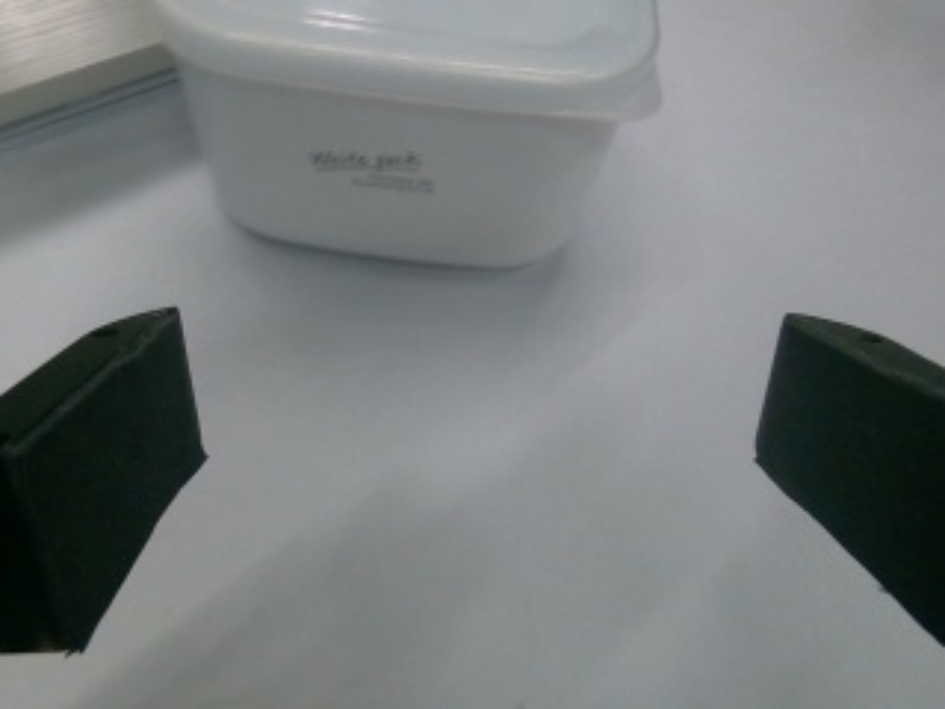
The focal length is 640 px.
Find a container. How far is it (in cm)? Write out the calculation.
Pixel: (406, 119)
Edges: (199, 134), (612, 134)
Size in pixels = 612 - 199 = 413 px
Actual size ≈ 9.6 cm
Distance = focal length · actual size / size in pixels = 640 · 9.6 / 413 = 14.9 cm
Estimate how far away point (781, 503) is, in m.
0.144
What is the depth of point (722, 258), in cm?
19.1
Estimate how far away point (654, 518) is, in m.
0.140
